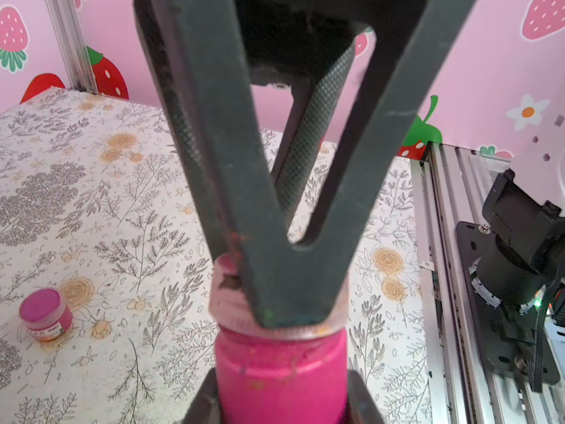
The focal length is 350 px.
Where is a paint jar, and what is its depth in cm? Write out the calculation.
Pixel: (46, 314)
Edge pixels: (33, 293), (60, 336)
Span in the image = √((60 − 33)² + (336 − 293)²) = 51 px
Real span ≈ 4.3 cm
Distance from the camera = focal length × real span ÷ span in the image = 350 × 4.3 ÷ 51 = 29.5 cm
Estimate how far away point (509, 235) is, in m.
0.341
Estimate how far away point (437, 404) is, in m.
0.309
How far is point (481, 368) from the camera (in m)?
0.339
